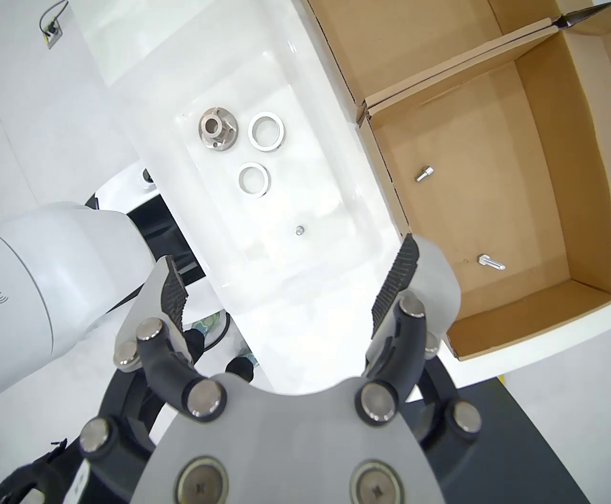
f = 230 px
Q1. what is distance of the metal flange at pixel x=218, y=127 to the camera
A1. 0.297 metres.

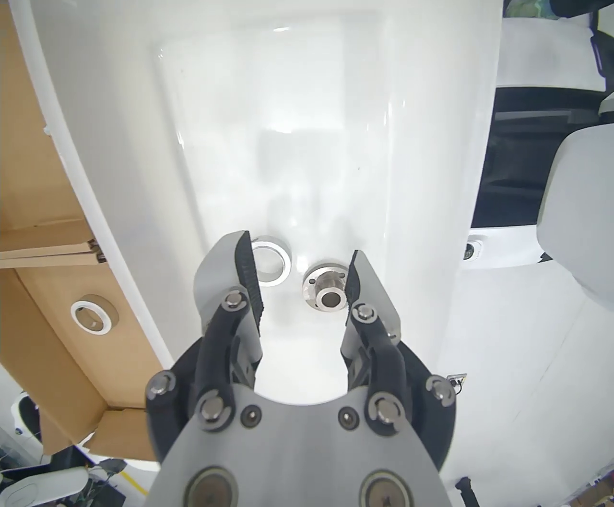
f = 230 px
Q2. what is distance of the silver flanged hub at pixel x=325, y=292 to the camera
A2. 0.219 metres.

